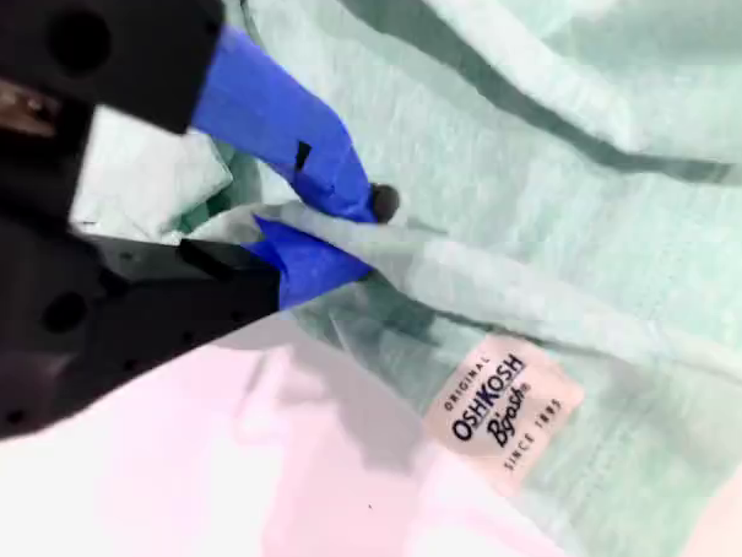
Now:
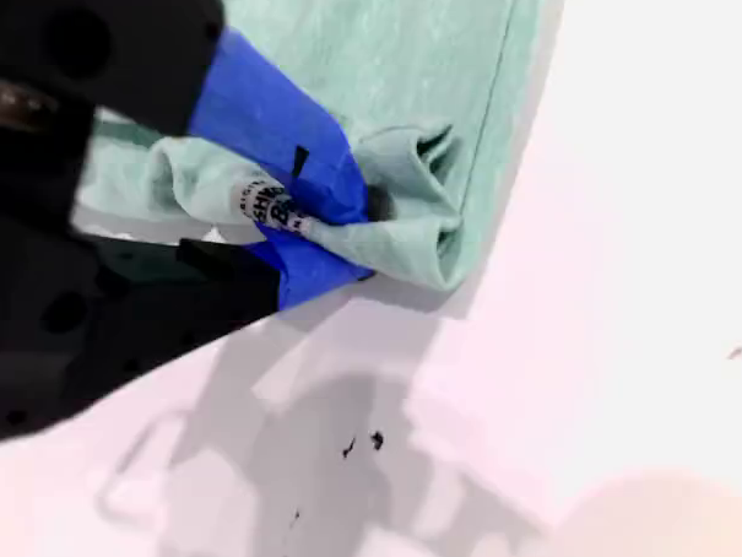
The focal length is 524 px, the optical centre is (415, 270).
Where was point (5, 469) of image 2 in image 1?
[210, 534]
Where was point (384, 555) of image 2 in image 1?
out of view
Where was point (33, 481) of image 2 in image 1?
[237, 552]
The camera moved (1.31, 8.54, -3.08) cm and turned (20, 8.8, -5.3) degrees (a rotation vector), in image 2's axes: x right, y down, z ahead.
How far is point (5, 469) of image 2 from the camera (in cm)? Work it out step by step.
Match in image 1: (210, 534)
Lens distortion: too large to triangulate
Depth ≈ 16.2 cm
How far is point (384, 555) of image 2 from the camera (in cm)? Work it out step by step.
Match in image 1: out of view, so can't triangulate
Depth ≈ 10.5 cm
